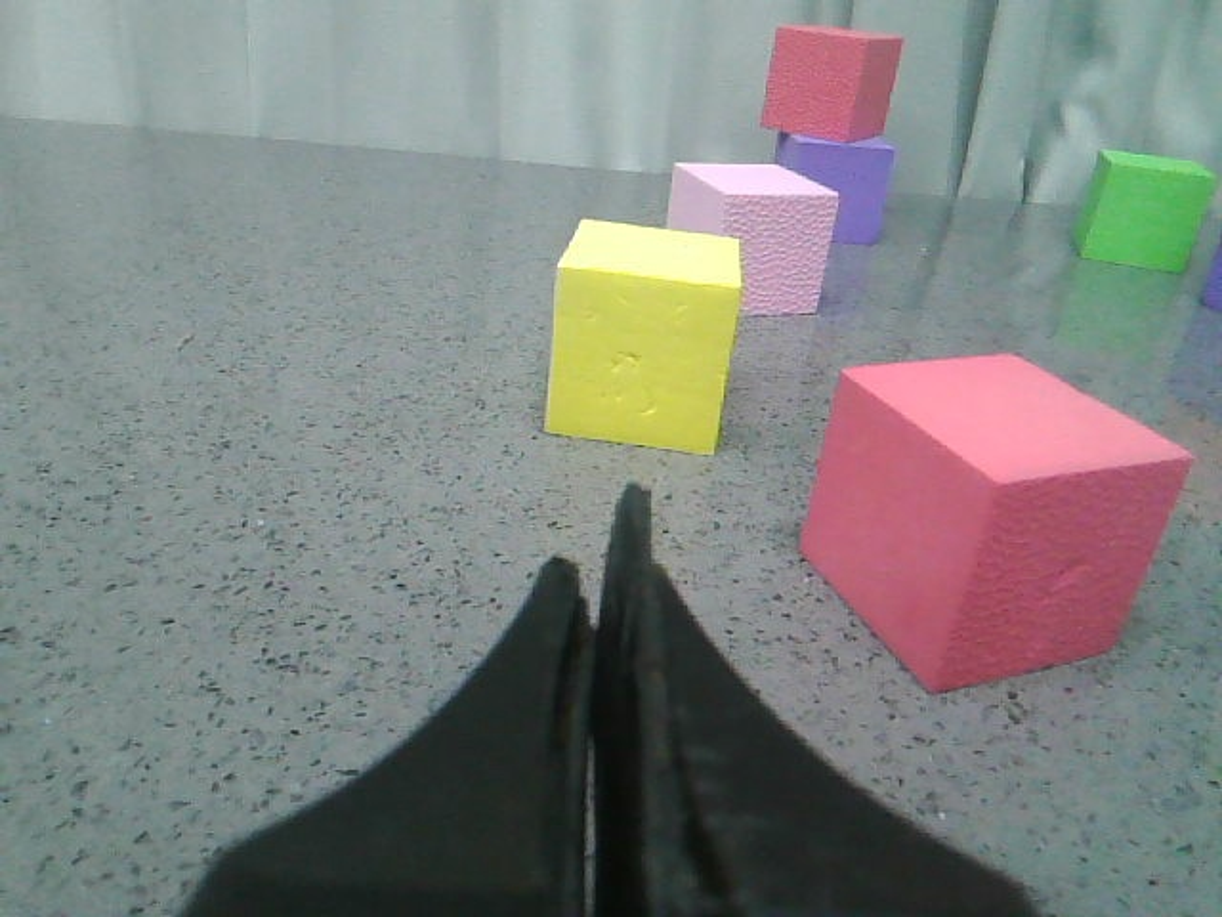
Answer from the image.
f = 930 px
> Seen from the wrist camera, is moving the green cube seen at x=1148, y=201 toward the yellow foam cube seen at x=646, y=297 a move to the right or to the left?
Left
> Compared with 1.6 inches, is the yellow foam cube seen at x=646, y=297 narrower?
No
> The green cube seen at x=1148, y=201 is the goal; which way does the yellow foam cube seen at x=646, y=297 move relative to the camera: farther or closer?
Farther
